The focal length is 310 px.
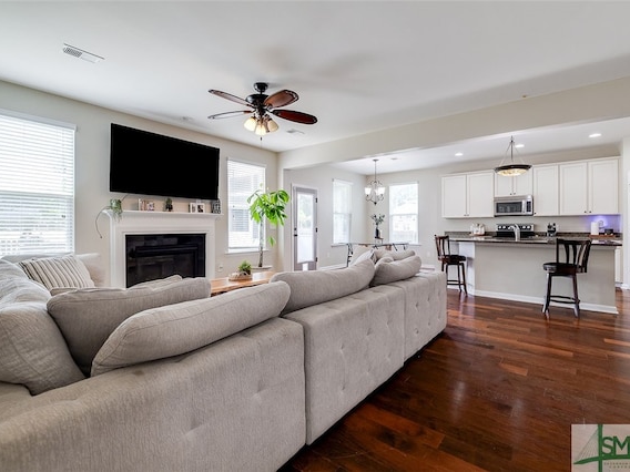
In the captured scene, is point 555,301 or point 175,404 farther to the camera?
point 555,301

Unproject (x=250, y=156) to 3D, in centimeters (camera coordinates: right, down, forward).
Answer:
(-122, -150, 591)

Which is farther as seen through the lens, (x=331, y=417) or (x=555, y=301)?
(x=555, y=301)

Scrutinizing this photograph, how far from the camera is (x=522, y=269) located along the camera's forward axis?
180 inches

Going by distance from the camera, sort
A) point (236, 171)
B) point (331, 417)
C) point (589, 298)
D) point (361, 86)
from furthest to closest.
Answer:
point (236, 171) → point (589, 298) → point (361, 86) → point (331, 417)

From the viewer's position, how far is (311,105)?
3.97 meters

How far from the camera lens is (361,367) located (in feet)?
6.36

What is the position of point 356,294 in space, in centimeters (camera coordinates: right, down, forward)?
(31, 42, 221)

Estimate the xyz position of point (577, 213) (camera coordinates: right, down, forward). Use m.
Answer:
(5.25, -0.45, 5.87)

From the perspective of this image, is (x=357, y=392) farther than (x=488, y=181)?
No

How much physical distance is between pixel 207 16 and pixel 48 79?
2298 mm

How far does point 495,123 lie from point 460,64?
1298 millimetres

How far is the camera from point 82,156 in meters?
4.04

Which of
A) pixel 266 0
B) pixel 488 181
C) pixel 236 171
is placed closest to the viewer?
pixel 266 0

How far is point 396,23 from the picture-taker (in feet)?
7.66

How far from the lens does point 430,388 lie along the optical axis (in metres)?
2.18

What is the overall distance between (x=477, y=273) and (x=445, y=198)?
9.69 ft

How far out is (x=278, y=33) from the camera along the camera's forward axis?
2.51 metres

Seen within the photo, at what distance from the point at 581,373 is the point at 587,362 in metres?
0.28

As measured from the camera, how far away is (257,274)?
4.71m

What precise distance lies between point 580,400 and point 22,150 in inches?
225

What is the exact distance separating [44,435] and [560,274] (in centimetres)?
491

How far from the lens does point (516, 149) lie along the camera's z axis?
5985 mm
